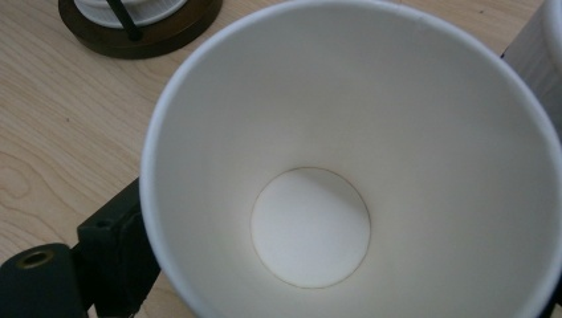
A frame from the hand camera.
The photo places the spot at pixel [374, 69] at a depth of 3.0 inches.
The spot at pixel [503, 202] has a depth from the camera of 2.5 inches.
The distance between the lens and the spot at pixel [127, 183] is 5.9 inches.
